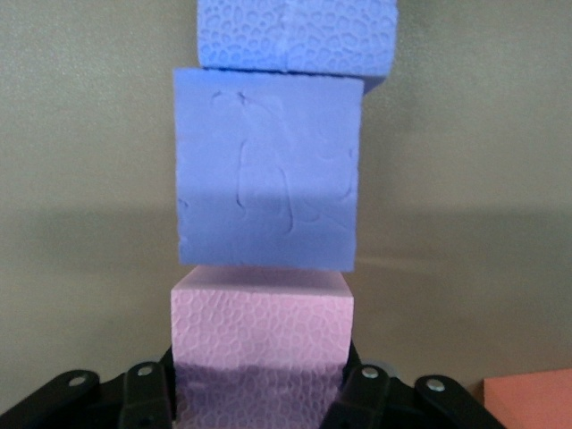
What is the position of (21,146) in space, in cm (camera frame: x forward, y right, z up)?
(16.3, -12.7, 3.4)

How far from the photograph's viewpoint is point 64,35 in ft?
0.504

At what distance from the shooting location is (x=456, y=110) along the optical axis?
0.531ft

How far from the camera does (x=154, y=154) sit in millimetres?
165

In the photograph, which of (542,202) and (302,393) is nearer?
(302,393)

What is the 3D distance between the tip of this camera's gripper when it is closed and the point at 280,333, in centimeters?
5.1

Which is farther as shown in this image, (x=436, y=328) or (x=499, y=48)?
(x=436, y=328)

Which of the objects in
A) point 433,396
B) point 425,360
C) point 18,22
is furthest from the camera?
point 425,360

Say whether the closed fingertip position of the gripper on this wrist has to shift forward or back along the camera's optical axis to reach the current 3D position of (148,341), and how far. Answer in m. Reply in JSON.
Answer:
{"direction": "forward", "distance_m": 0.020}

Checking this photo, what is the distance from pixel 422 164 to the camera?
167 millimetres

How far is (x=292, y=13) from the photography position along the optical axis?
10.2cm

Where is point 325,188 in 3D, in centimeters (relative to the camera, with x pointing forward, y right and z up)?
(11.2, 1.2, 1.0)

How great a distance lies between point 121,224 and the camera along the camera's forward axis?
171mm

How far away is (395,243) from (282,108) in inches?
3.91

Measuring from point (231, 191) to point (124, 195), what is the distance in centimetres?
8.4

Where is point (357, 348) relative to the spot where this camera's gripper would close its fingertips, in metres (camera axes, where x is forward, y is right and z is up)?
(0.022, 0.047, -0.008)

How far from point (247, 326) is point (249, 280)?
17 millimetres

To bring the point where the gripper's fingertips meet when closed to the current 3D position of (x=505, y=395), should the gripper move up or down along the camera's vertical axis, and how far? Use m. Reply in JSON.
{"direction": "down", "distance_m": 0.030}

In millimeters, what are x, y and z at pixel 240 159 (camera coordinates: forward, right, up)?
(110, -15, 19)

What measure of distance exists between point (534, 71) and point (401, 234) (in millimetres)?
96

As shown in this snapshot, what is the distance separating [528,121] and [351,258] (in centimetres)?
12.0

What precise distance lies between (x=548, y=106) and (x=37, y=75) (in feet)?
0.778

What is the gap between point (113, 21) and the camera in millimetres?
153

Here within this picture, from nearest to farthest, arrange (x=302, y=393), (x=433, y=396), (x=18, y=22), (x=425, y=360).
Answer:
1. (x=433, y=396)
2. (x=302, y=393)
3. (x=18, y=22)
4. (x=425, y=360)

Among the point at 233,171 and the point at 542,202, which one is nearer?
the point at 233,171

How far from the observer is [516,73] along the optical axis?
159 millimetres

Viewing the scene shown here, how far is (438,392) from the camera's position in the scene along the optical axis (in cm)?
10.1
